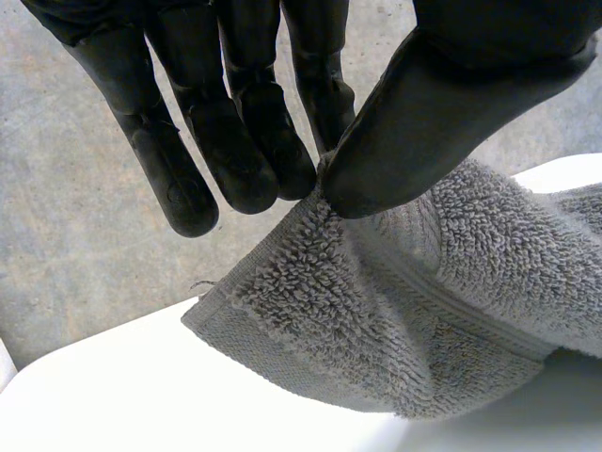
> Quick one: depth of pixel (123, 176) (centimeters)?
Approximately 59 centimeters.
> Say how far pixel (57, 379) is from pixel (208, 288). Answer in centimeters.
About 25 centimeters apart.
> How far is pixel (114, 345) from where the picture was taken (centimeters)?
The camera is 54 centimeters from pixel (114, 345).
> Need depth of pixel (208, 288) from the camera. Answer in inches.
Roughly 26 inches.
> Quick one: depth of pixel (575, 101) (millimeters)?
About 909 millimeters.
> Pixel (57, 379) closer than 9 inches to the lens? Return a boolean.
false
